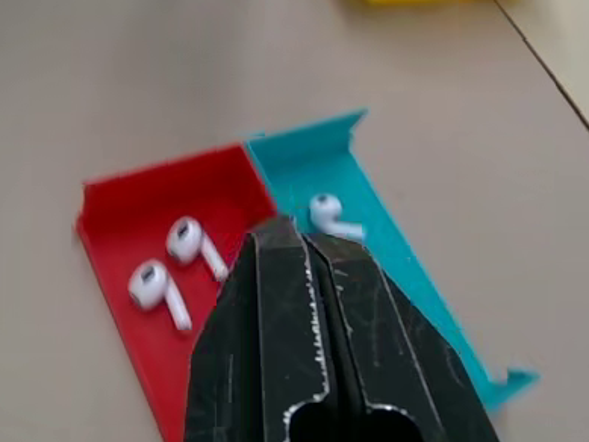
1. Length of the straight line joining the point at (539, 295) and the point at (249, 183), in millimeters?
164mm
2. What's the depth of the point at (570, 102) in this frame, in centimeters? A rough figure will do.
41cm
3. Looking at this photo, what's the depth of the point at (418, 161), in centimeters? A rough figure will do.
34cm
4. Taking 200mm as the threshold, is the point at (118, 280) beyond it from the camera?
yes
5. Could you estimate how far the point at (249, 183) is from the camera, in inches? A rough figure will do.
10in
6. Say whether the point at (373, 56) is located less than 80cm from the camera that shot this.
yes
